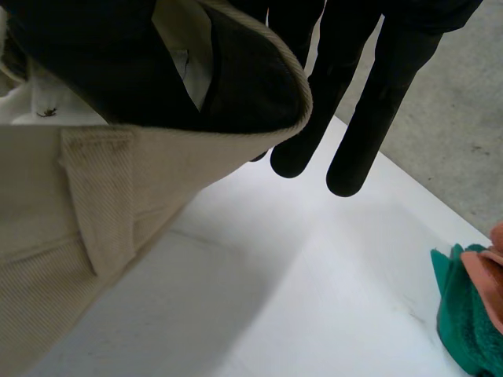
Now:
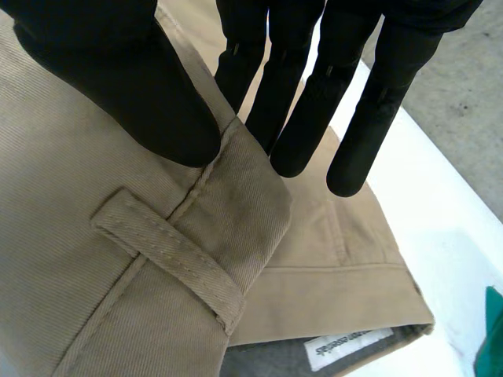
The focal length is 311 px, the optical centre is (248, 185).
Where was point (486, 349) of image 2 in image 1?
[443, 309]
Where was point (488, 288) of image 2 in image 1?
[432, 251]
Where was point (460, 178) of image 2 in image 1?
[385, 158]
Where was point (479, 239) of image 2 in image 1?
[413, 209]
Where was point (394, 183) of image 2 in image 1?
[324, 170]
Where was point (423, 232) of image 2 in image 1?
[361, 211]
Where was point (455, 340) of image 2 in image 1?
[414, 309]
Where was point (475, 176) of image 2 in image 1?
[397, 153]
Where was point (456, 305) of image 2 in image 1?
[407, 274]
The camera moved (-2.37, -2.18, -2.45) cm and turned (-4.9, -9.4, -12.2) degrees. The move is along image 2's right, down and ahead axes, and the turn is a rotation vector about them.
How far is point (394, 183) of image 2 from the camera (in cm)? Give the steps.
Match in image 1: (324, 170)
Lens distortion: small
Without the rotation = (324, 170) rotated by (4.9, 9.4, 12.2) degrees = (386, 165)
Disparity in y = 165 - 183 = -18 px
Pixels from centre = 165 - 185 = -20 px
Depth = (focal length * move down - pixels from centre * move ahead) / disparity = (311 * (-2.18) - (-20) * (-2.45)) / (-18) = (-677.98 - 49) / (-18) = -726.98 / (-18) = 40.4 cm
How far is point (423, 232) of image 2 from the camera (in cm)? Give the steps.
Match in image 1: (361, 211)
Lens distortion: small
Without the rotation = (361, 211) rotated by (4.9, 9.4, 12.2) degrees = (416, 216)
Disparity in y = 216 - 232 = -16 px
Pixels from centre = 216 - 185 = 31 px
Depth = (focal length * move down - pixels from centre * move ahead) / disparity = (311 * (-2.18) - 31 * (-2.45)) / (-16) = (-677.98 - (-75.95)) / (-16) = -602.03 / (-16) = 37.6 cm
